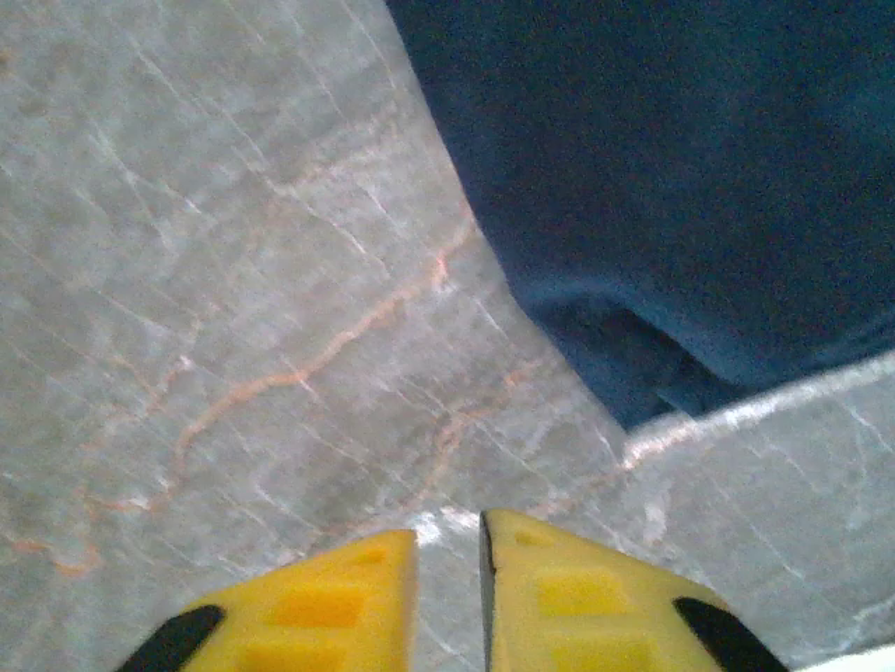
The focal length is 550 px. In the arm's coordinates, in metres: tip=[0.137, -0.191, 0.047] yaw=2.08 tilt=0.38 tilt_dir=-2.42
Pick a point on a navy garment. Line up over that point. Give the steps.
Navy garment: at (676, 167)
Where the gripper would land: (462, 467)
Gap right in the picture ≈ 0.047 m
Gap up in the picture ≈ 0.069 m
Picture right, in the arm's axes = (cos(yaw), sin(yaw)) = (cos(2.08), sin(2.08)) = (-0.487, 0.873)
Picture up, in the arm's axes = (-sin(yaw), cos(yaw)) = (-0.873, -0.487)
Move = gap right × picture right + gap up × picture up = 0.047 × (-0.487, 0.873) + 0.069 × (-0.873, -0.487) = (-0.083, 0.007) m
New position = tip + move = (0.137, -0.191) + (-0.083, 0.007) = (0.054, -0.184) m
Length of the move = √((-0.083)² + 0.007²) = 0.083 m
Lined up before moving (within 0.02 m)? 0.083 ≥ 0.02, so no
